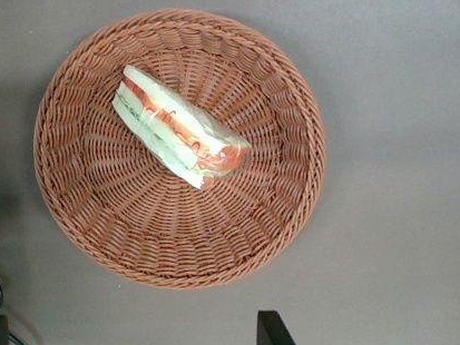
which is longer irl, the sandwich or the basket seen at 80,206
The basket.
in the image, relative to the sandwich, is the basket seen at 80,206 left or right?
Left.
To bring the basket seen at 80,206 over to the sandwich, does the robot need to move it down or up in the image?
Up.
